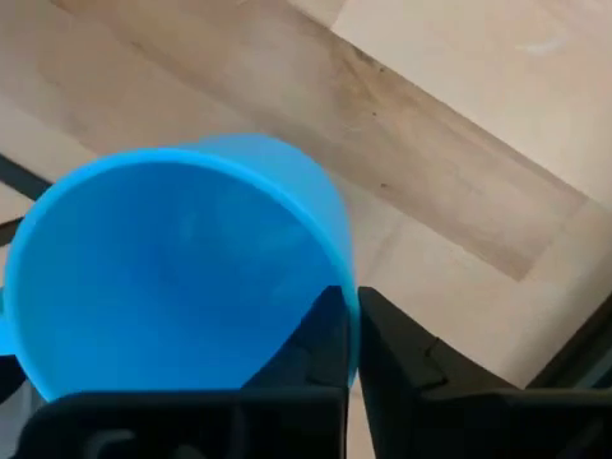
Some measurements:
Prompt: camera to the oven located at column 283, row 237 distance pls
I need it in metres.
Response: There isn't an oven in this view.

Prompt: Do you see a blue mug anywhere?
Response: Yes

